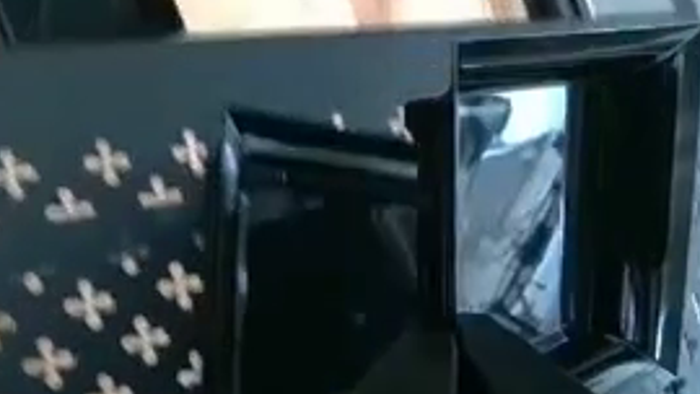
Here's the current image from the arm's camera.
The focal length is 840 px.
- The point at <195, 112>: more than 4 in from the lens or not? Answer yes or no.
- yes
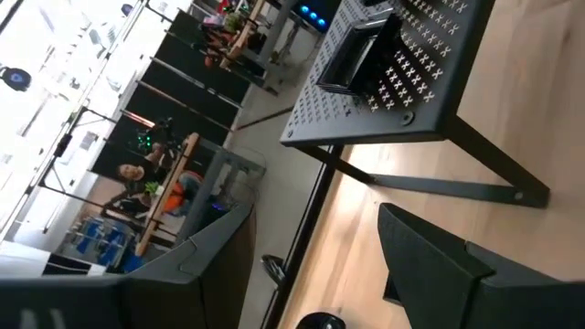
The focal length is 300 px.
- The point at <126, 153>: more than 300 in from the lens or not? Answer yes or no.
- no
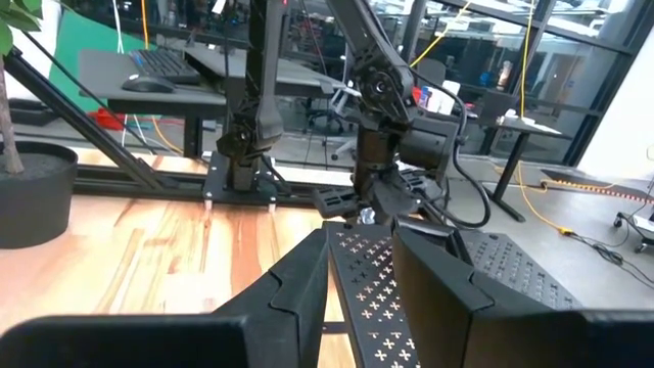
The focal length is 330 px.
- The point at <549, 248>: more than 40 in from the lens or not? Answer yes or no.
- yes
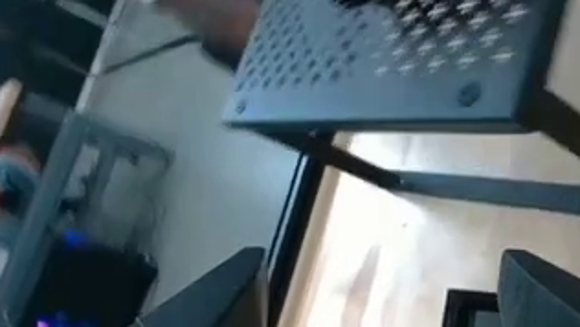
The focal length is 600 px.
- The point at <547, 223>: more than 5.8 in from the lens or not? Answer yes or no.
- yes
